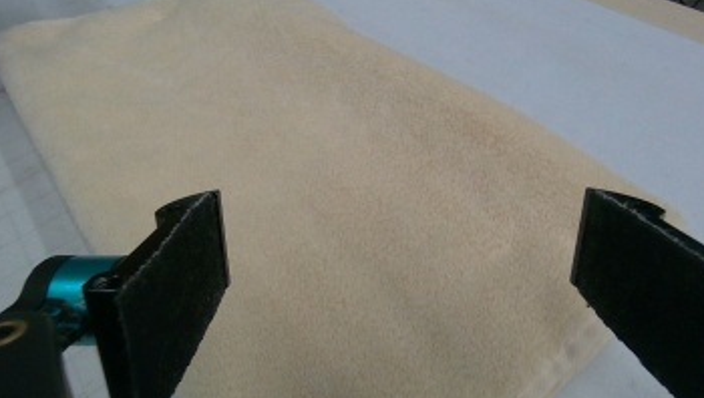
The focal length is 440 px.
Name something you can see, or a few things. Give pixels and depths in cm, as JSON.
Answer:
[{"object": "towel", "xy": [330, 206], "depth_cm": 18.0}]

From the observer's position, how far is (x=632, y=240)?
0.083 m

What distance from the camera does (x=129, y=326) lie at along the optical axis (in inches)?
2.55

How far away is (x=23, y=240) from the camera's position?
21.1cm

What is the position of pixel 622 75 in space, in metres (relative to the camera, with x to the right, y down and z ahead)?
(0.164, -0.075, 0.263)

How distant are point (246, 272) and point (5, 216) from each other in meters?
0.152

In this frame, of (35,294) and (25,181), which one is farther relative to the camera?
(25,181)

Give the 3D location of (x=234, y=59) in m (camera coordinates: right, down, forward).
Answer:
(-0.066, -0.079, 0.246)

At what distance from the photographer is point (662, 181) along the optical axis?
21.3 centimetres

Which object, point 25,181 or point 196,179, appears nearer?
point 196,179

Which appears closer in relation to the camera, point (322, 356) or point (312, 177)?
point (322, 356)

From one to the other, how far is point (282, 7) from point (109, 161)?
138mm

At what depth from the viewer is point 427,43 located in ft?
0.958

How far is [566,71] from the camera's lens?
0.268 metres

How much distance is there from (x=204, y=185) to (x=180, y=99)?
68 millimetres

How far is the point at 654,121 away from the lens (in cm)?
23.9

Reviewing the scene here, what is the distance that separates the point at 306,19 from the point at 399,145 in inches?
4.14

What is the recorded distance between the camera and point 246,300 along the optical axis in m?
0.153
